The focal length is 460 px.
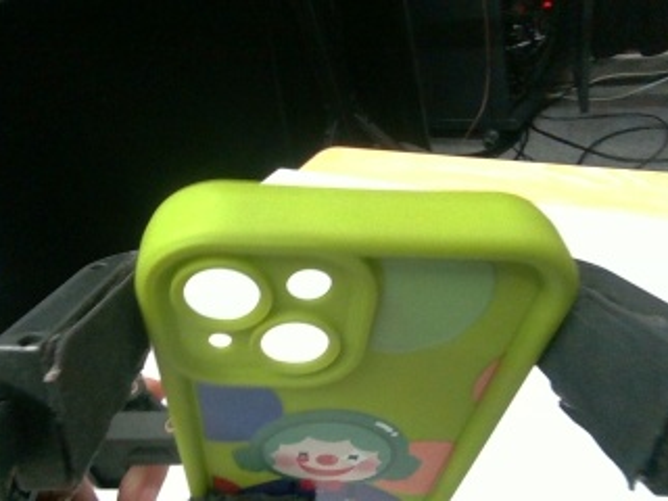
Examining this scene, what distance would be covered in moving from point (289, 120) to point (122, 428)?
1435 mm

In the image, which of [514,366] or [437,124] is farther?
[437,124]

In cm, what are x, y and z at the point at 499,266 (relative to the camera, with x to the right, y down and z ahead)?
(2.6, 0.2, 7.4)

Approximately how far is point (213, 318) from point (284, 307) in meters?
0.012

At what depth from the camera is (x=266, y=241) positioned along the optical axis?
0.213 ft

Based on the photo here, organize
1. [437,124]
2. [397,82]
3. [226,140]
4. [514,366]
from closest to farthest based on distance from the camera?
[514,366], [226,140], [397,82], [437,124]

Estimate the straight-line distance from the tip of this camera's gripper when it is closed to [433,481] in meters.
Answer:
0.060

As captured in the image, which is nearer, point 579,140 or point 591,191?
point 591,191

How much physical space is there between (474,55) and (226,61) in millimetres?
759

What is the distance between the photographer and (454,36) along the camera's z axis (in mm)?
1413

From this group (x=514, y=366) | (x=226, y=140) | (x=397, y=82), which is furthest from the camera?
(x=397, y=82)

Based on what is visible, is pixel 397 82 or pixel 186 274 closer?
pixel 186 274

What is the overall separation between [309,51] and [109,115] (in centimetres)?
71.9

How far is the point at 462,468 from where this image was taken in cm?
11.3

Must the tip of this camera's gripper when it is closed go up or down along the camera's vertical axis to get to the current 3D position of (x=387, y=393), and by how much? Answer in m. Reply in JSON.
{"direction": "down", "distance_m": 0.022}

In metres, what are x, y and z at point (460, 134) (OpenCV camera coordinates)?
(0.445, -0.414, 1.668)

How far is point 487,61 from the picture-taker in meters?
1.437

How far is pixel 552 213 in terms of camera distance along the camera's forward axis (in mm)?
408

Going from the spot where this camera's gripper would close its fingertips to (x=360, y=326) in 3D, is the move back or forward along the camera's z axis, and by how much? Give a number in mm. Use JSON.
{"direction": "back", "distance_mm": 36}

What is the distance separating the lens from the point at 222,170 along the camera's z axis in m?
1.300

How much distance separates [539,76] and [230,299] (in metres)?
1.904

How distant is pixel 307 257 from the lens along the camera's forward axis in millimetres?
68

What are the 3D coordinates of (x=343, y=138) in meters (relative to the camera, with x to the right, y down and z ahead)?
(0.029, -0.394, 1.609)

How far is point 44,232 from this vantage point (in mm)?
906

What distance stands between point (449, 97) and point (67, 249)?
1.261m

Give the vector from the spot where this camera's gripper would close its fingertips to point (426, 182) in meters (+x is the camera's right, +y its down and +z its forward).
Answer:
(0.106, -0.083, 0.413)

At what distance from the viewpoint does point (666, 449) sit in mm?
68
